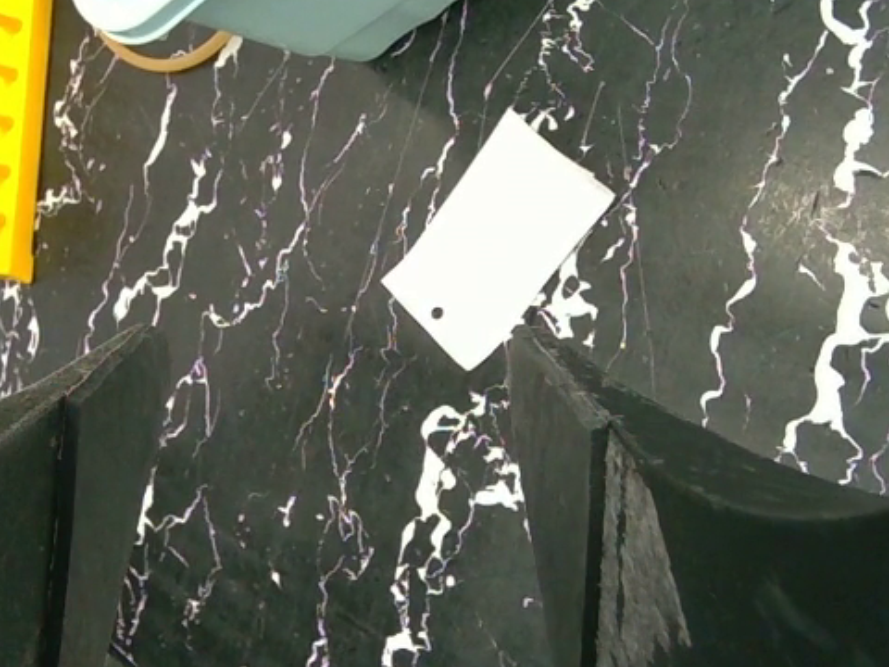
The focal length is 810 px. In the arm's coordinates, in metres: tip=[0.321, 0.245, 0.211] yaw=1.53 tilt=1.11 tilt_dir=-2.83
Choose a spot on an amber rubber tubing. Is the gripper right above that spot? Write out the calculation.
Amber rubber tubing: pixel (158, 63)
Going straight down, the gripper lands at: (635, 343)
Offset right in the picture ≈ -0.258 m
Offset up in the picture ≈ 0.162 m
Picture right, in the arm's axes = (cos(yaw), sin(yaw)) = (cos(1.53), sin(1.53)) = (0.041, 0.999)
Picture up, in the arm's axes = (-sin(yaw), cos(yaw)) = (-0.999, 0.041)
Move = offset right × picture right + offset up × picture up = -0.258 × (0.041, 0.999) + 0.162 × (-0.999, 0.041) = (-0.172, -0.251) m
New position = tip + move = (0.321, 0.245) + (-0.172, -0.251) = (0.149, -0.006) m
Distance to move = √((-0.172)² + (-0.251)²) = 0.304 m
Lined up (within 0.02 m)? 0.304 ≥ 0.02, so no
